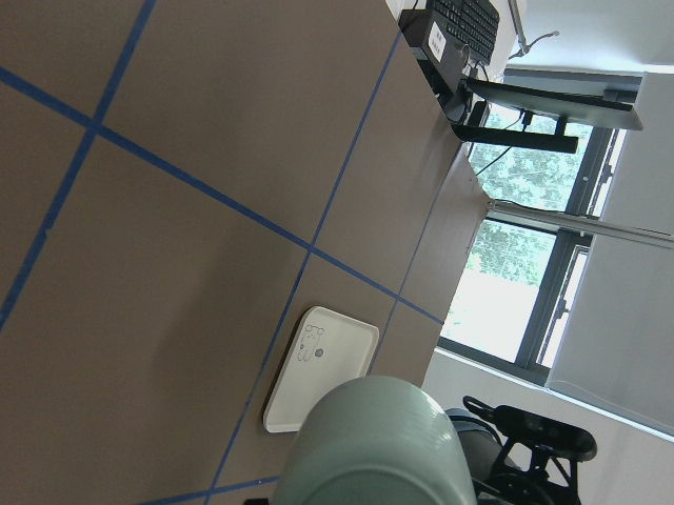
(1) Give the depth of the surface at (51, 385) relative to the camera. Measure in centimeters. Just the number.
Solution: 47.5
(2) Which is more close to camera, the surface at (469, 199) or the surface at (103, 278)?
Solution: surface at (103, 278)
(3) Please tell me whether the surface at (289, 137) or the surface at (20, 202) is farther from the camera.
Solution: surface at (289, 137)
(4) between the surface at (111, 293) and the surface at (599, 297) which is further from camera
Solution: surface at (599, 297)
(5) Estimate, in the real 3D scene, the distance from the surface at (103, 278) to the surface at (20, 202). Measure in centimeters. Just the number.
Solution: 11.0
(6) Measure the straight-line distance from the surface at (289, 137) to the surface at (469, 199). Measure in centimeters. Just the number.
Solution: 78.5
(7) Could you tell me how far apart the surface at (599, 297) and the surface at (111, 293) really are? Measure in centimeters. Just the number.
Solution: 229.2
